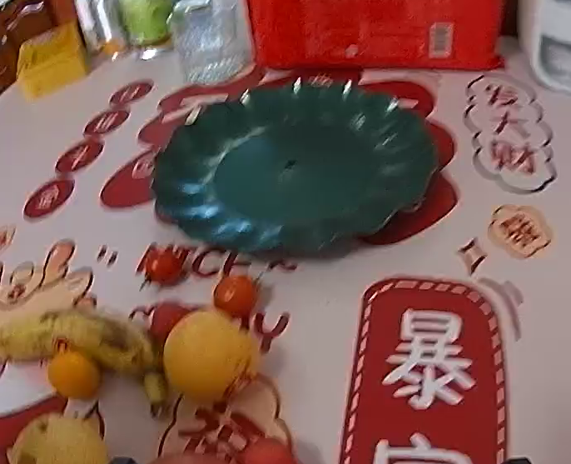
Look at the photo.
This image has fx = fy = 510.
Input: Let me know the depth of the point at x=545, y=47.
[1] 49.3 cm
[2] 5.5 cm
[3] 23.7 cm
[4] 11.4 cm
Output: [1]
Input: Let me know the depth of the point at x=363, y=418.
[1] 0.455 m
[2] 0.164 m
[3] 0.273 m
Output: [3]
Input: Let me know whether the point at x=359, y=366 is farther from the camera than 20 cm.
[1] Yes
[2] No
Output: [1]
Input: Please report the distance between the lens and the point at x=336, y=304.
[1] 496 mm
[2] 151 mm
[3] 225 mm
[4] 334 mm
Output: [4]
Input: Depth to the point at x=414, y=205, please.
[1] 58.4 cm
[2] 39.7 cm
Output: [2]
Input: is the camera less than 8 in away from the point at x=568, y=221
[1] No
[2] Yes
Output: [1]
